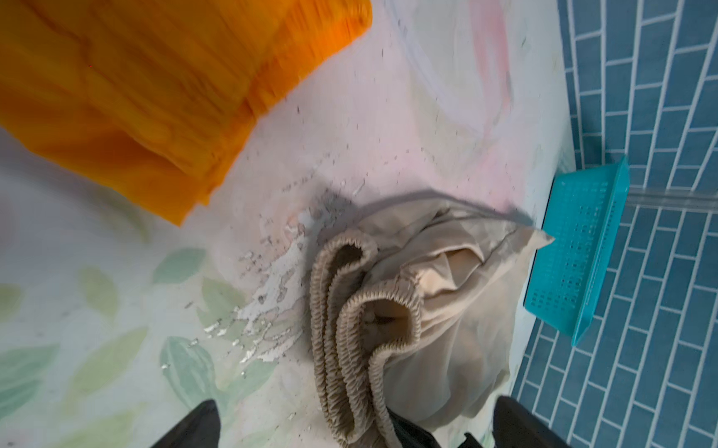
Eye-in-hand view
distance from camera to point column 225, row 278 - 16.3 centimetres
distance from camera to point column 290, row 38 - 13.7 centimetres
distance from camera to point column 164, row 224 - 13.8 centimetres
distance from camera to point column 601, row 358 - 71.7 centimetres
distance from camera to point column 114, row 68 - 8.9 centimetres
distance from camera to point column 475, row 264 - 25.8 centimetres
